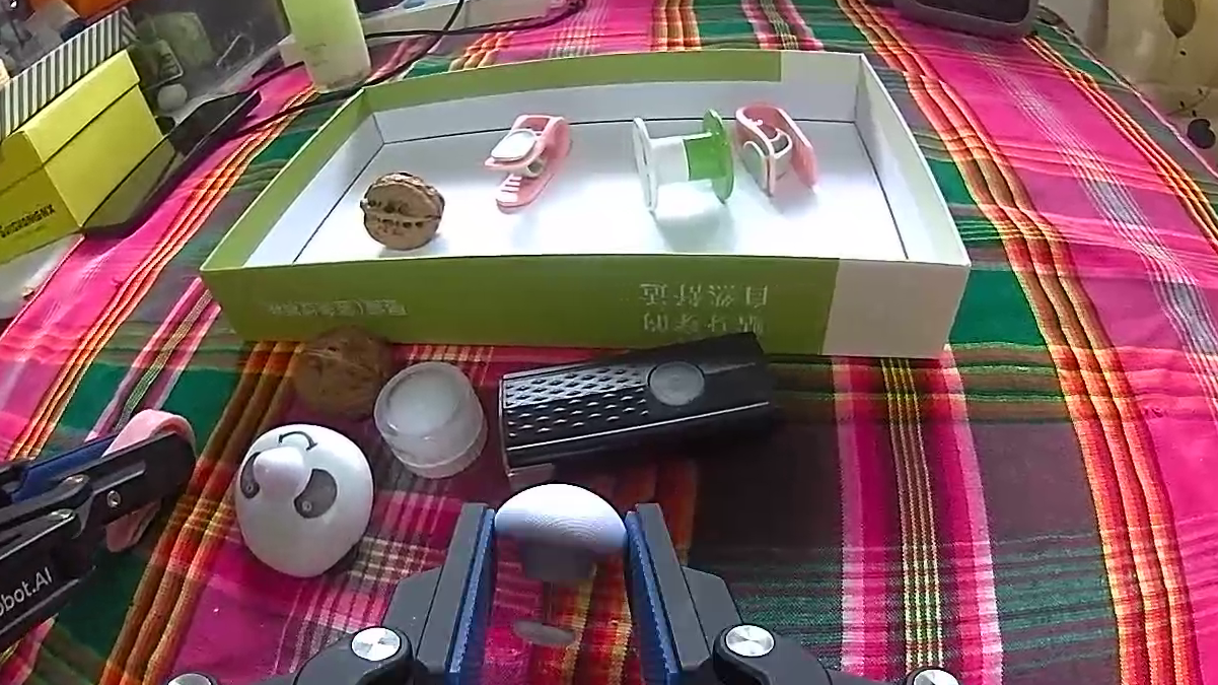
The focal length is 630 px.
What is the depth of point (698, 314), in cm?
16.4
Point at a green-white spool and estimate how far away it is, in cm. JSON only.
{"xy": [686, 164], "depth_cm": 20.8}
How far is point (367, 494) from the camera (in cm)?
15.2
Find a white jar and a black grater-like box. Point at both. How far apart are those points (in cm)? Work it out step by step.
White jar: at (432, 418), depth ≈ 15.7 cm
Black grater-like box: at (635, 403), depth ≈ 14.3 cm
Gap in the image plane ≈ 5.0 cm
Depth gap = 15.7 - 14.3 = 1.4 cm
Straight-line distance = √(gap in the image plane² + depth gap²) = √(5.0² + 1.4²) = 5.2 cm
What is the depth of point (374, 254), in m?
0.240
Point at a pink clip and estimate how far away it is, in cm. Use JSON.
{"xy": [528, 159], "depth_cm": 23.2}
